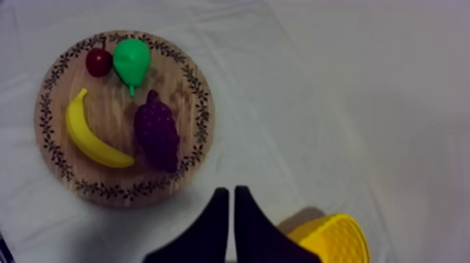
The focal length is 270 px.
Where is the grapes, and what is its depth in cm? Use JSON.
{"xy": [157, 133], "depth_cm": 37.9}
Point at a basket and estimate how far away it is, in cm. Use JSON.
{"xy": [336, 242], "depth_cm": 48.2}
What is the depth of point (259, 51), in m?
0.554
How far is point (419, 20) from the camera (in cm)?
39.1
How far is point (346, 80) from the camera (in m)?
0.557
